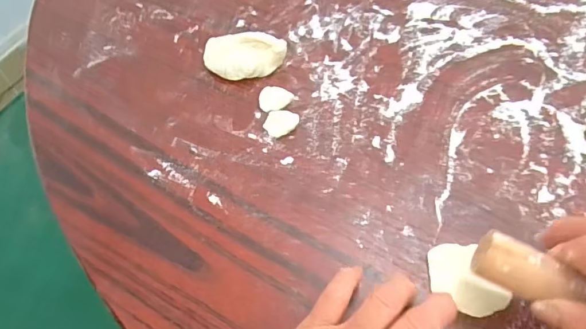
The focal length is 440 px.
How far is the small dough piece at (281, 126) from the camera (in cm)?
36.4
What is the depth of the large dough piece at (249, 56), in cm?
39.2
